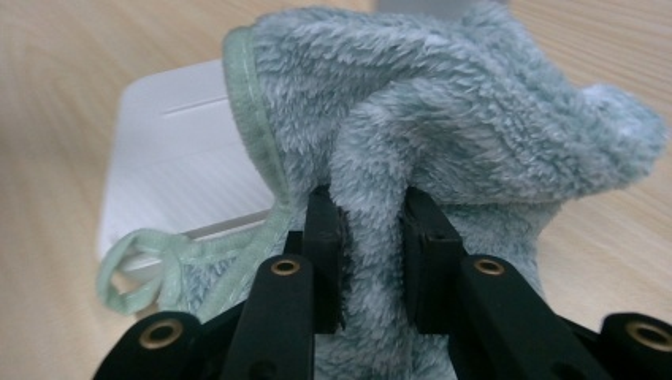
- How far would I have to move to get from pixel (430, 92) to pixel (452, 45) in a straight line? Measure in millimetres. Number only.
= 11
- Kindly provide the distance between pixel (392, 358) and pixel (397, 92). Measure in millimetres. Number only.
= 63
- What's nearer the camera in this picture, pixel (392, 358) or pixel (29, 315)?
= pixel (392, 358)
- What is the distance between pixel (389, 244) and pixel (78, 70), measured point to point? Measure in millimetres. Number only.
= 240
- whats closer to the camera pixel (389, 244) or pixel (78, 70)
= pixel (389, 244)
